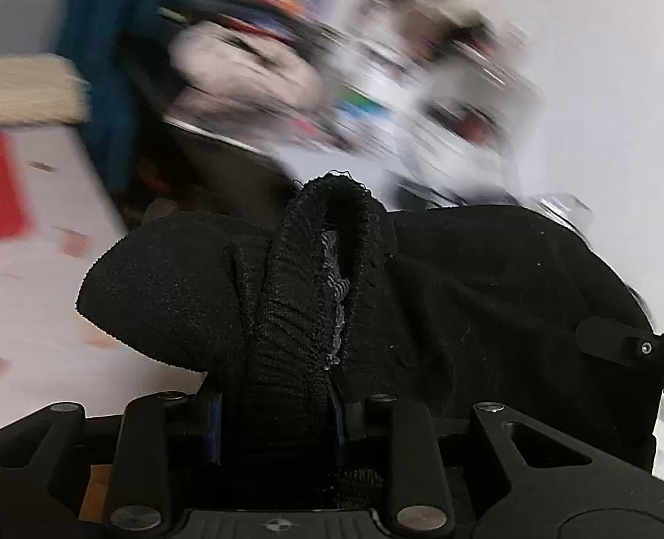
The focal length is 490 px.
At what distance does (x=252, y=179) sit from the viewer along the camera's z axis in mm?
569

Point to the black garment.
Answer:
[472,298]

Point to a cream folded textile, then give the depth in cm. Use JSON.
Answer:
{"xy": [6, 95], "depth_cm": 77.0}

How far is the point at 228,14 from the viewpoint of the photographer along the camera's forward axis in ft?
2.90

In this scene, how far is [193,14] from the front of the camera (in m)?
0.86

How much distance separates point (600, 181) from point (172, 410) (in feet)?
2.86

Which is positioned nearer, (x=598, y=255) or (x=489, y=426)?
(x=489, y=426)

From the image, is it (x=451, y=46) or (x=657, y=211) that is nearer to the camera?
(x=657, y=211)

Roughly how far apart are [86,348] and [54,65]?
2.301ft

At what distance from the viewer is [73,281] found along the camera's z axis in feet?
1.93

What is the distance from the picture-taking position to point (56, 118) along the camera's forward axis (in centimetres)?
86.9

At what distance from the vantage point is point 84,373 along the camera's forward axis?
19.60 inches

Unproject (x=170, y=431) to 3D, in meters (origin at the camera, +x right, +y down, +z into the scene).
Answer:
(-0.031, 0.032, 0.088)

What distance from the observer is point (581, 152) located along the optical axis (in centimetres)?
79.2

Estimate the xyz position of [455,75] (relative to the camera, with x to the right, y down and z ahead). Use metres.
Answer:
(0.235, -0.352, 0.831)

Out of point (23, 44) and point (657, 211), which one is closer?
point (657, 211)

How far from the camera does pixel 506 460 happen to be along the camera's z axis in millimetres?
76

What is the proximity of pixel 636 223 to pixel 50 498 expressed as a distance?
0.90m

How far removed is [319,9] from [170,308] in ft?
3.26
